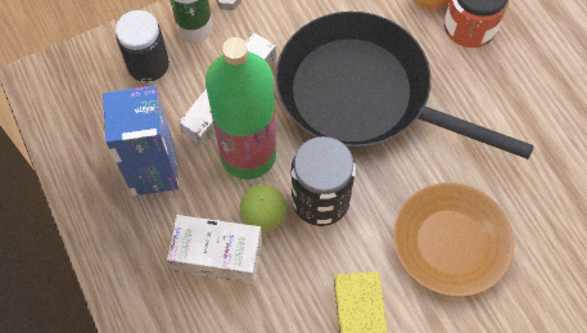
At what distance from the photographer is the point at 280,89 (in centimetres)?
125.4

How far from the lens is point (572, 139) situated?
4.145 ft

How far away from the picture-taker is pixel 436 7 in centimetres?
132.2

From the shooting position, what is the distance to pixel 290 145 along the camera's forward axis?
4.132 feet

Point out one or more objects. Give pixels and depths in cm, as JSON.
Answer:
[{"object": "plate", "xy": [454, 239], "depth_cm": 119.6}, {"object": "box", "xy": [215, 248], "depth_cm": 113.0}]

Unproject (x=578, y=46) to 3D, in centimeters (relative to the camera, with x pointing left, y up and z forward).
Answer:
(-45.9, 19.3, 132.8)

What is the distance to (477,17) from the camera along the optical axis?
1248mm

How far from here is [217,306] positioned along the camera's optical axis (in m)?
1.160

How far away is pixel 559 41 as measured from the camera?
1332 mm

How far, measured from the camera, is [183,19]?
1.272 meters

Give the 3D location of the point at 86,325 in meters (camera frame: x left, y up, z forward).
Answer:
(0.375, -0.288, 1.451)
